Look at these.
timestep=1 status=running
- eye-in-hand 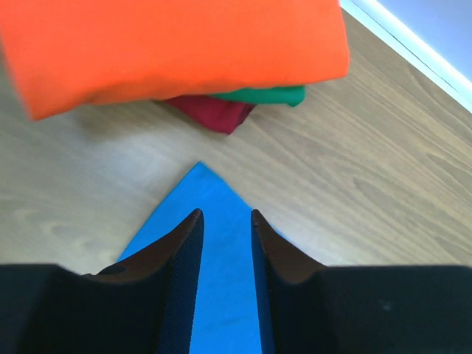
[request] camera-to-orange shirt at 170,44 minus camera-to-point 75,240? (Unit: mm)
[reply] Estimated -75mm.
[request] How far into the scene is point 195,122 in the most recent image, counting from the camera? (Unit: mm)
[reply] Looks like 252mm.
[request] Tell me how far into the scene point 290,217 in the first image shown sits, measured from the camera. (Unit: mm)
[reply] Looks like 269mm.
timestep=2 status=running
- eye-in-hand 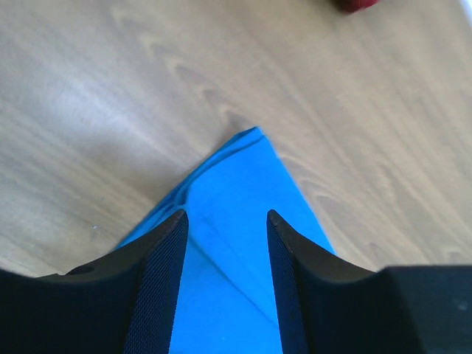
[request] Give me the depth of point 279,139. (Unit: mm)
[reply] It's about 251mm away.
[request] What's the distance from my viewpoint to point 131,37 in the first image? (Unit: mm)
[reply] Close to 154mm.
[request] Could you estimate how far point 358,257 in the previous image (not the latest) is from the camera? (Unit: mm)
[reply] 284mm, roughly.
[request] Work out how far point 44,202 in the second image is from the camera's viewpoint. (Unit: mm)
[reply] About 182mm.
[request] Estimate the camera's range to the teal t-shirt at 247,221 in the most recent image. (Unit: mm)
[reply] 243mm, roughly.
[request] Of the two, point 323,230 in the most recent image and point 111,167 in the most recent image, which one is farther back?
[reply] The farther one is point 323,230 in the most recent image.
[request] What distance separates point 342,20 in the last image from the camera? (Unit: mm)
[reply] Around 269mm.
